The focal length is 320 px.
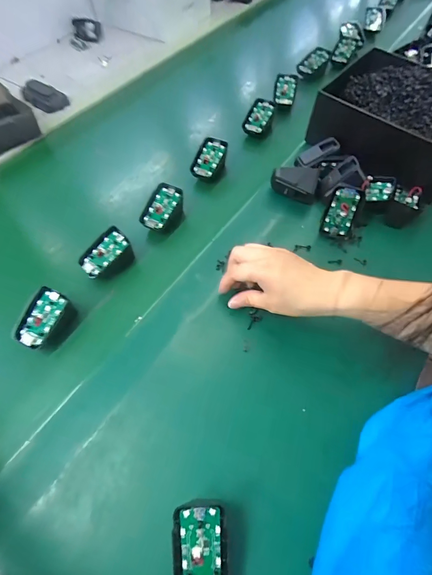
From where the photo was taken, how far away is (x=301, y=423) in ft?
1.069

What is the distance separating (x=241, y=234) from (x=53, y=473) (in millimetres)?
356

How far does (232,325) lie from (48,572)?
0.898ft

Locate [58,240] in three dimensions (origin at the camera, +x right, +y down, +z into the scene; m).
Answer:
(-0.404, -0.121, 0.815)

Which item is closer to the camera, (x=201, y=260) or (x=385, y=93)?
(x=201, y=260)

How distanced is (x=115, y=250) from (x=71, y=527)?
28.9cm

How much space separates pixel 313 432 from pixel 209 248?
0.267 meters

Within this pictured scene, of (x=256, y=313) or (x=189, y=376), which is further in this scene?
(x=256, y=313)

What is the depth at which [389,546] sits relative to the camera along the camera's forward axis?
0.568 feet

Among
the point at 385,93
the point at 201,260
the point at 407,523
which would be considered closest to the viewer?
the point at 407,523

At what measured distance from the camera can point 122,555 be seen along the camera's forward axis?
0.894 feet

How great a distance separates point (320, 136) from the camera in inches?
20.44

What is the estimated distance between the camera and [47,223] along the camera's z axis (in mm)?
771

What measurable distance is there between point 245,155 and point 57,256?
0.557 meters

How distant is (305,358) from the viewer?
0.359 metres

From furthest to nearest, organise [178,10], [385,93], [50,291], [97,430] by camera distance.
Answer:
[178,10], [385,93], [50,291], [97,430]

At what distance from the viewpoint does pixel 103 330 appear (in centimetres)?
40.4

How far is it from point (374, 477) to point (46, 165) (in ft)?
2.445

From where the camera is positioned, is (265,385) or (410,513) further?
(265,385)

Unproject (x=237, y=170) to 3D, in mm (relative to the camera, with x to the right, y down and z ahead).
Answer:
(39, -210, 567)

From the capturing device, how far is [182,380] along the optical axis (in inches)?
13.70

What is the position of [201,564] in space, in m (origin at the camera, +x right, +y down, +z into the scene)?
(-0.011, 0.220, 0.253)

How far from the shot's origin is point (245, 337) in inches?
14.68
